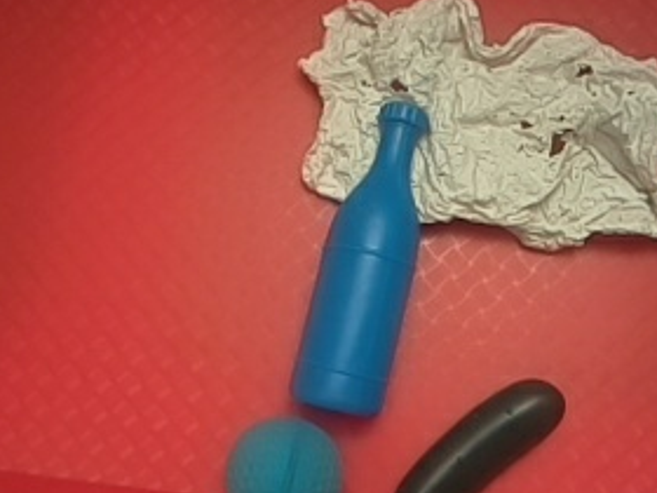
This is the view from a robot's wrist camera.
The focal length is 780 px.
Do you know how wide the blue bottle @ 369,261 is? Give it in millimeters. 31 millimeters
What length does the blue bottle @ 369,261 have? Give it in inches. 4.3 inches
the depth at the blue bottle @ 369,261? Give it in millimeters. 264 millimeters
